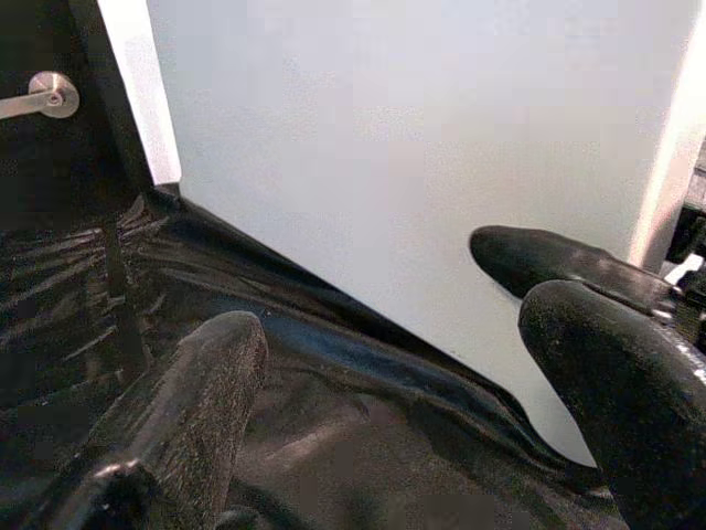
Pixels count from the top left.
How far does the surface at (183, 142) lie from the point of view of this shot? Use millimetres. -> approx. 476 millimetres
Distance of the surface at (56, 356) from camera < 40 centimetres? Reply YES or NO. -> YES
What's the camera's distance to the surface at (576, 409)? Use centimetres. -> approx. 8.4 centimetres
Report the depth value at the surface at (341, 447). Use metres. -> approx. 0.239 metres
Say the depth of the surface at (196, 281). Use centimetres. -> approx. 39.7 centimetres
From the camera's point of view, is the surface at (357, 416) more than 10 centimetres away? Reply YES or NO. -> YES
